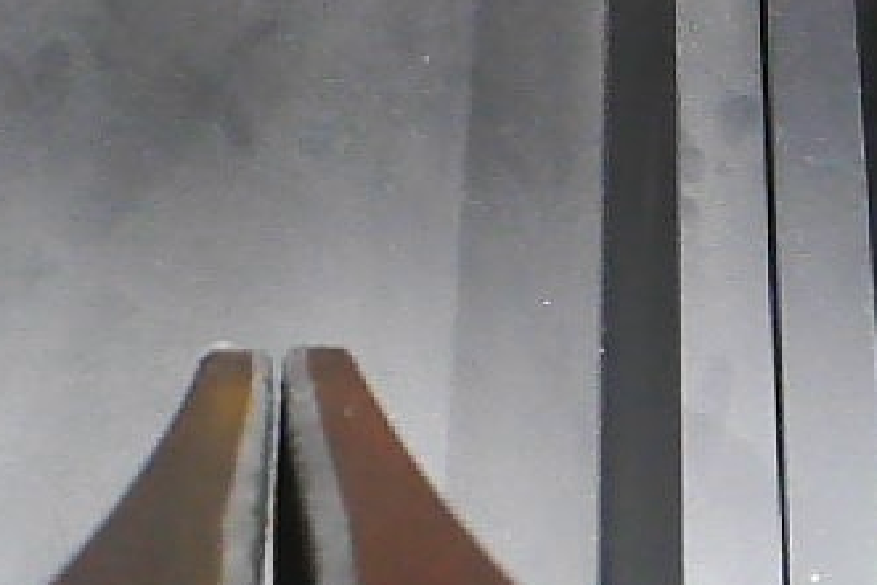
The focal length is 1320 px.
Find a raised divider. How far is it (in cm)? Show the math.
Position in the image: (719, 54)
Endpoints: (679, 155), (764, 152)
Size in the image = √((764 - 679)² + (155 - 152)²) = 85 px
Physical size ≈ 2.2 cm
Depth = focal length · physical size / size in the image = 1320 · 2.2 / 85 = 34.2 cm
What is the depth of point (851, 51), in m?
0.362
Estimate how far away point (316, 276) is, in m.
0.403
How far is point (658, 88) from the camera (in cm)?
37.3
